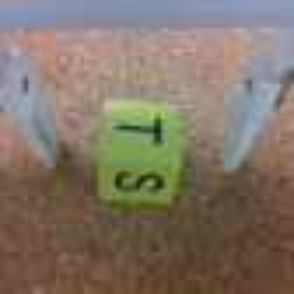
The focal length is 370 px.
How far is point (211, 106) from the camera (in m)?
0.218
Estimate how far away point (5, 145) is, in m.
0.188
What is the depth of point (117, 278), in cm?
15.3
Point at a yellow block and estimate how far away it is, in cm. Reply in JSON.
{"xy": [141, 159], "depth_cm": 15.0}
